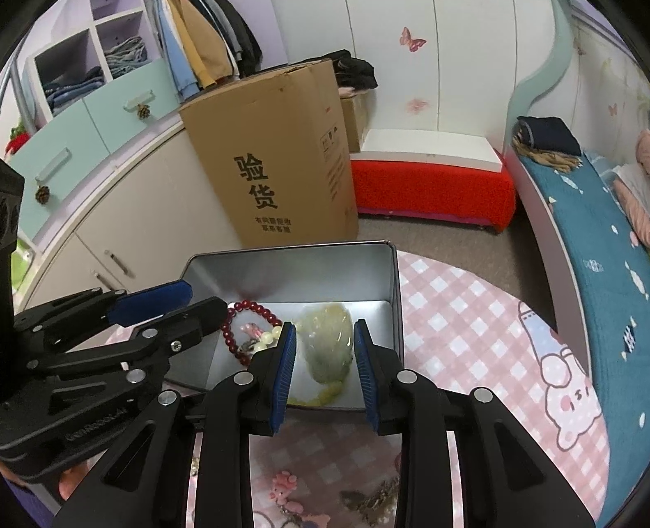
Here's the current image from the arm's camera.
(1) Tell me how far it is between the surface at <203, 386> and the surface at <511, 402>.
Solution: 22.8 cm
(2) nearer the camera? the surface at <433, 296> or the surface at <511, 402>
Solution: the surface at <511, 402>
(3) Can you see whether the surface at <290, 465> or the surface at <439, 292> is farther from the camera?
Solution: the surface at <439, 292>
